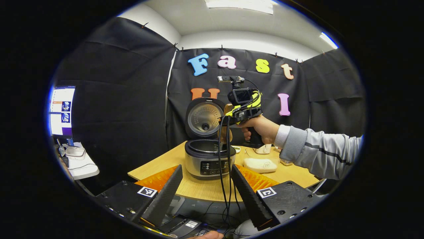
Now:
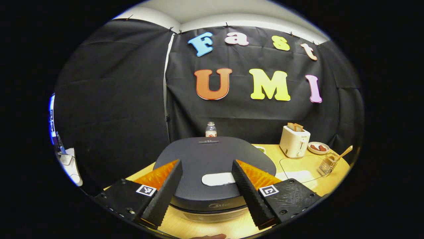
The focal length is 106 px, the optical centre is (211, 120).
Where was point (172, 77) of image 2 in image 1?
[173, 91]
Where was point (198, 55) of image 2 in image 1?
[195, 74]
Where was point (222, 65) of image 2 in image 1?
[213, 86]
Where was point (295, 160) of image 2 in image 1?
[263, 155]
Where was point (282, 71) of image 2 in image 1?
[258, 91]
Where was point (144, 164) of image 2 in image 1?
[144, 161]
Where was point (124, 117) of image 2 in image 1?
[132, 120]
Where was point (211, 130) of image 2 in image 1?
hidden
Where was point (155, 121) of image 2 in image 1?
[156, 125]
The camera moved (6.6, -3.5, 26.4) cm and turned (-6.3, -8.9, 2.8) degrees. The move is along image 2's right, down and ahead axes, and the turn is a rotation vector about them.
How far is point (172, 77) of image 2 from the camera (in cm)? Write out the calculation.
In image 1: (173, 91)
Lens distortion: too large to triangulate
Depth by eye: about 81.9 cm
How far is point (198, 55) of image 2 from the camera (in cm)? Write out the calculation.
In image 1: (195, 74)
Lens distortion: too large to triangulate
Depth by eye: about 76.6 cm
